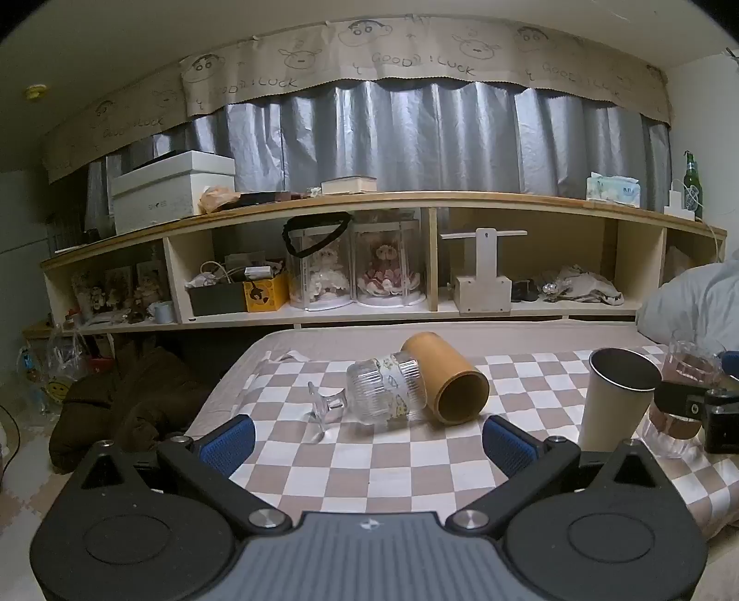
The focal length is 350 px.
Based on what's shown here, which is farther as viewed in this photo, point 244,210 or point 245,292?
point 245,292

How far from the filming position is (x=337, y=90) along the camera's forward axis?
2.876 feet

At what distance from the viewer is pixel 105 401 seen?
717 mm

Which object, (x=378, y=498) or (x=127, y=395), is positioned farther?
(x=127, y=395)

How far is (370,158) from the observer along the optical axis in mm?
962

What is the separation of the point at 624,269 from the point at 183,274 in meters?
1.39

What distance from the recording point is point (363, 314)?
84.2 centimetres

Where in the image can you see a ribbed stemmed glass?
(379, 393)

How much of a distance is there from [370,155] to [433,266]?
17.86 inches

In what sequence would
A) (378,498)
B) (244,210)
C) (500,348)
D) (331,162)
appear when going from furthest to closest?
(331,162)
(244,210)
(500,348)
(378,498)

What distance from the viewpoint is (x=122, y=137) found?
0.94 m

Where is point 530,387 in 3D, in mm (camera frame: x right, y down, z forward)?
(223, 69, 433)

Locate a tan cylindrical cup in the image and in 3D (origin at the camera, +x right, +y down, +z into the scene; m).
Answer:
(446, 377), at (0.083, 0.044, 0.361)

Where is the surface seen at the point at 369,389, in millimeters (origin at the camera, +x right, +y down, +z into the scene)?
(1, 56, 369)

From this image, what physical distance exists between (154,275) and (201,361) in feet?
1.20

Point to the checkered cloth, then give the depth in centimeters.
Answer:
[370, 467], 33.0 centimeters

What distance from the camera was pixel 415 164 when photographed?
98.8 centimetres

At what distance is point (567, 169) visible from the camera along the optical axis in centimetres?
92.8

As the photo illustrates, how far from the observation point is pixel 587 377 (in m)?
0.43

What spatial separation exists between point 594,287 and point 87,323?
1732mm
